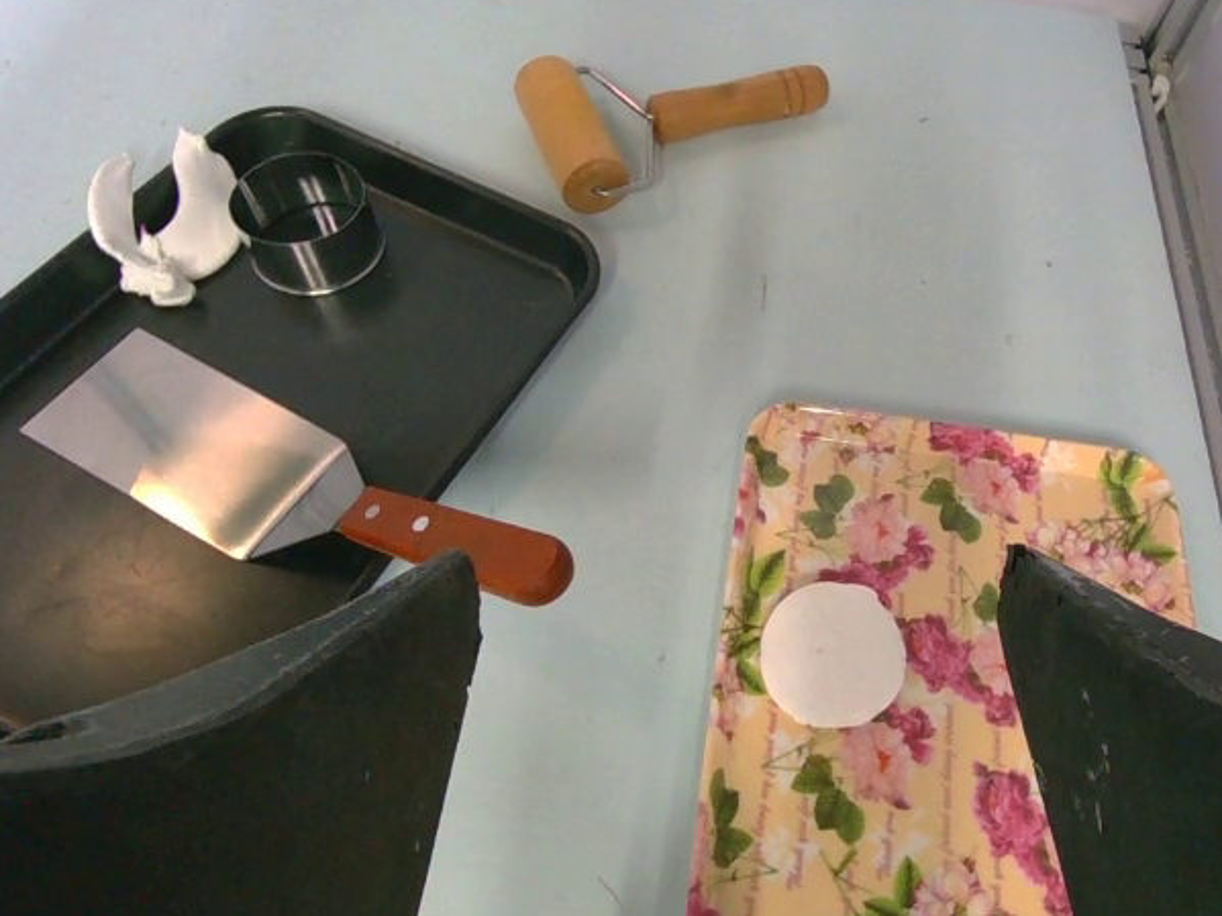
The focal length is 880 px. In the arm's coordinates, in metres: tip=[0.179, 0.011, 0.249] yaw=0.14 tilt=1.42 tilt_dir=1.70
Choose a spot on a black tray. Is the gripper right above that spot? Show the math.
Black tray: at (52, 600)
Going straight down, the gripper lands at: (690, 812)
Offset right in the image ≈ -0.279 m
Offset up in the image ≈ 0.079 m
Image right, in the arm's axes = (cos(yaw), sin(yaw)) = (cos(0.14), sin(0.14)) = (0.990, 0.140)
Image up, in the arm's axes = (-sin(yaw), cos(yaw)) = (-0.140, 0.990)
Move = offset right × image right + offset up × image up = -0.279 × (0.990, 0.140) + 0.079 × (-0.140, 0.990) = (-0.287, 0.039) m
New position = tip + move = (0.179, 0.011) + (-0.287, 0.039) = (-0.108, 0.050) m
Distance to move = √((-0.287)² + 0.039²) = 0.290 m
Lined up (within 0.02 m)? 0.290 ≥ 0.02, so no
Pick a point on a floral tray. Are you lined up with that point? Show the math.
Floral tray: at (876, 845)
Going straight down, the gripper lands at: (690, 812)
Offset right in the image ≈ 0.075 m
Offset up in the image ≈ -0.013 m
Image right, in the arm's axes = (cos(yaw), sin(yaw)) = (cos(0.14), sin(0.14)) = (0.990, 0.140)
Image up, in the arm's axes = (-sin(yaw), cos(yaw)) = (-0.140, 0.990)
Move = offset right × image right + offset up × image up = 0.075 × (0.990, 0.140) + (-0.013) × (-0.140, 0.990) = (0.076, -0.002) m
New position = tip + move = (0.179, 0.011) + (0.076, -0.002) = (0.255, 0.009) m
Distance to move = √(0.076² + (-0.002)²) = 0.076 m
Lined up (within 0.02 m)? 0.076 ≥ 0.02, so no
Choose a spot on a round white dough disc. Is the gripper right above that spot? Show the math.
Round white dough disc: at (833, 662)
Going straight down, the gripper lands at: (690, 812)
Offset right in the image ≈ 0.060 m
Offset up in the image ≈ 0.061 m
Image right, in the arm's axes = (cos(yaw), sin(yaw)) = (cos(0.14), sin(0.14)) = (0.990, 0.140)
Image up, in the arm's axes = (-sin(yaw), cos(yaw)) = (-0.140, 0.990)
Move = offset right × image right + offset up × image up = 0.060 × (0.990, 0.140) + 0.061 × (-0.140, 0.990) = (0.051, 0.069) m
New position = tip + move = (0.179, 0.011) + (0.051, 0.069) = (0.230, 0.080) m
Distance to move = √(0.051² + 0.069²) = 0.086 m
Lined up (within 0.02 m)? 0.086 ≥ 0.02, so no
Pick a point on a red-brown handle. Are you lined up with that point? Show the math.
Red-brown handle: at (413, 529)
Going straight down, the gripper lands at: (690, 812)
Offset right in the image ≈ -0.112 m
Offset up in the image ≈ 0.088 m
Image right, in the arm's axes = (cos(yaw), sin(yaw)) = (cos(0.14), sin(0.14)) = (0.990, 0.140)
Image up, in the arm's axes = (-sin(yaw), cos(yaw)) = (-0.140, 0.990)
Move = offset right × image right + offset up × image up = -0.112 × (0.990, 0.140) + 0.088 × (-0.140, 0.990) = (-0.123, 0.071) m
New position = tip + move = (0.179, 0.011) + (-0.123, 0.071) = (0.056, 0.082) m
Distance to move = √((-0.123)² + 0.071²) = 0.142 m
Lined up (within 0.02 m)? 0.142 ≥ 0.02, so no
